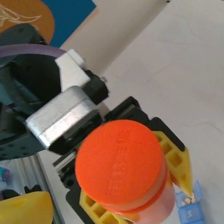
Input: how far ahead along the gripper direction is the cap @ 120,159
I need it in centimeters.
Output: 3.5
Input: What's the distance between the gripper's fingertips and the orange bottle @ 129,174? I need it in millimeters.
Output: 31
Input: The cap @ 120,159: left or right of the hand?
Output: left
